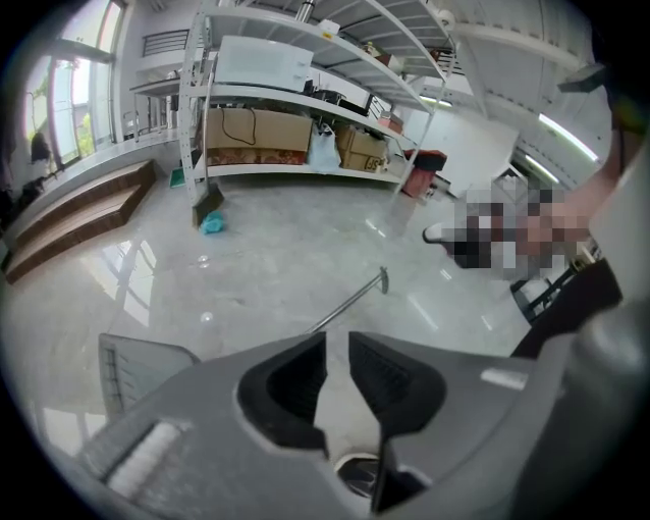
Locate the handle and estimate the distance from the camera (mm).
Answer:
(350, 301), 503 mm

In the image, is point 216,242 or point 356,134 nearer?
point 216,242

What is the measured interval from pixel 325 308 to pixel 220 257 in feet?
1.40

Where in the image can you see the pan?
(138, 364)

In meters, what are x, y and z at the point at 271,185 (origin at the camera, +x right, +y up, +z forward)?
(-0.390, 0.542, 1.027)

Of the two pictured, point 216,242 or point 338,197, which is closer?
point 216,242

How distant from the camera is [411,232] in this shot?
100.3 cm

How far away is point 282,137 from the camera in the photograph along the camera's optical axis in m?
0.70

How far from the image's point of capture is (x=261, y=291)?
47.1 centimetres

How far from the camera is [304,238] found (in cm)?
69.9

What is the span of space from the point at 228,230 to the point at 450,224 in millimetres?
757

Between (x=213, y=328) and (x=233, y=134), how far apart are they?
839 mm

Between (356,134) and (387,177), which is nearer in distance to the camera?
(356,134)

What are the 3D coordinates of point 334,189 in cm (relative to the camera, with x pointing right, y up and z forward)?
(7.8, 59.4, 122.0)

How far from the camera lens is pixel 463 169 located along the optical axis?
308.6 cm

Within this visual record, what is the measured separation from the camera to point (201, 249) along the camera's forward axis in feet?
1.70

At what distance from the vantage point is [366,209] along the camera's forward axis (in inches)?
42.47

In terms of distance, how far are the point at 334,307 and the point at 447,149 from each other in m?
5.55

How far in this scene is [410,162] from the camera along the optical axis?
140.8cm
